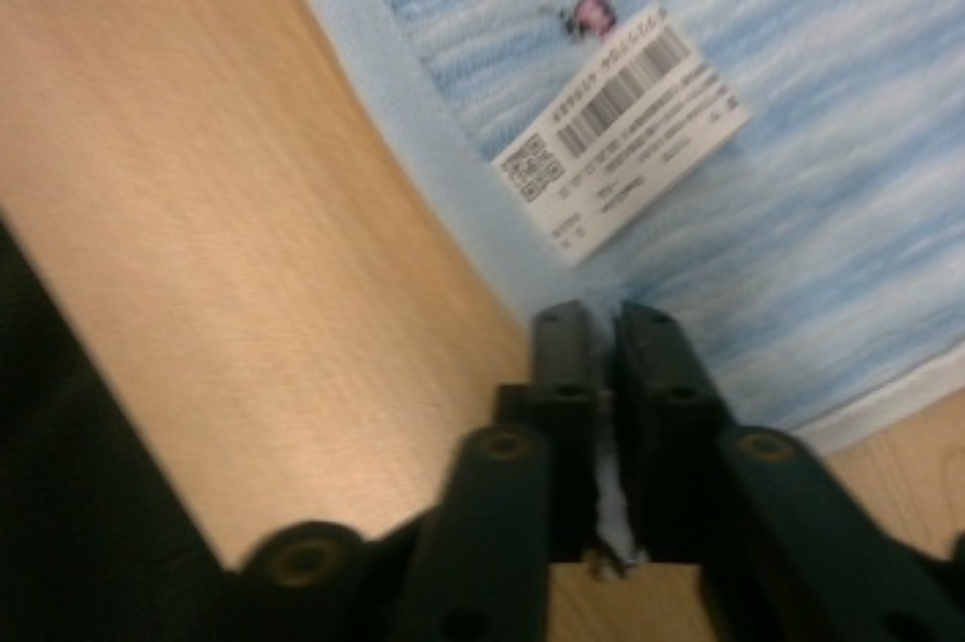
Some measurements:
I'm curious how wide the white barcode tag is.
1.2 inches

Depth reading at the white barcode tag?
4.8 inches

